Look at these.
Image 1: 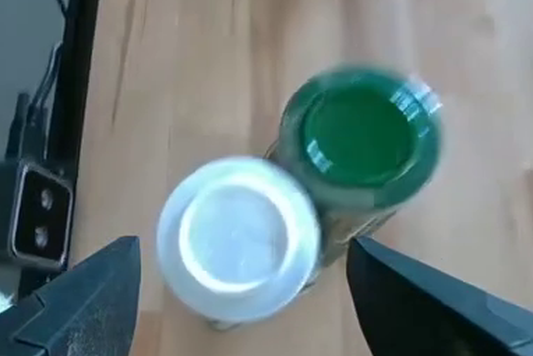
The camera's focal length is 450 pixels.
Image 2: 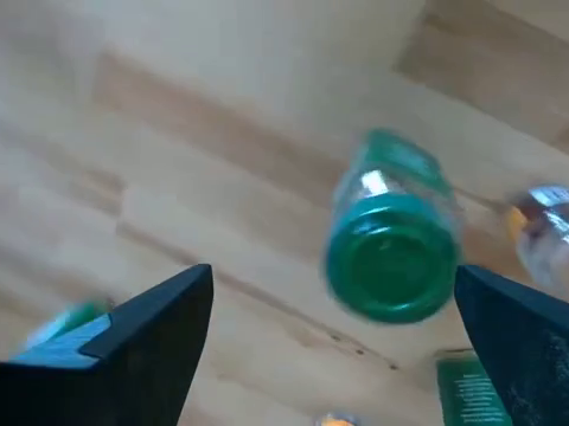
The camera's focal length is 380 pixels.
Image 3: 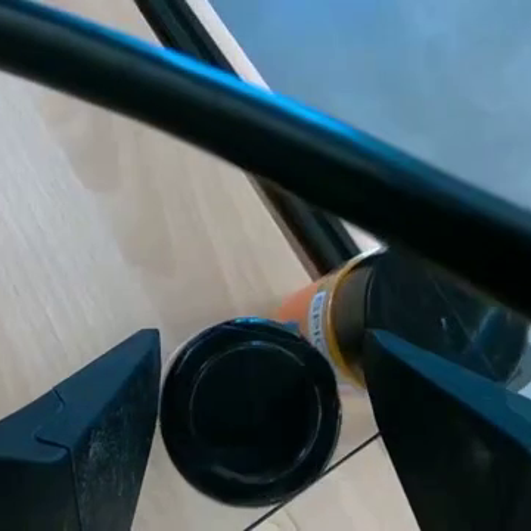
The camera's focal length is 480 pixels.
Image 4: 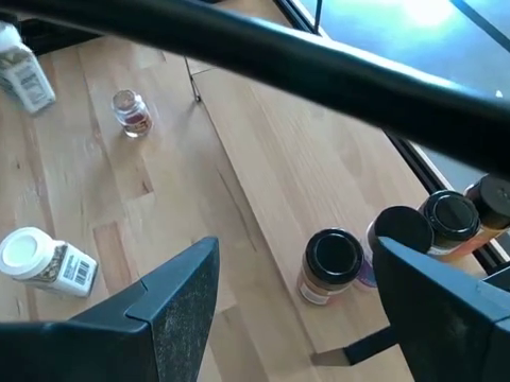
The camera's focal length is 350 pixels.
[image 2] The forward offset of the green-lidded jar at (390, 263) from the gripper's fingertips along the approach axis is 0.013 m.
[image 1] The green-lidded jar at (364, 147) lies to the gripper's right.
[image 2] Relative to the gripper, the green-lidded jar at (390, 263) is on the right.
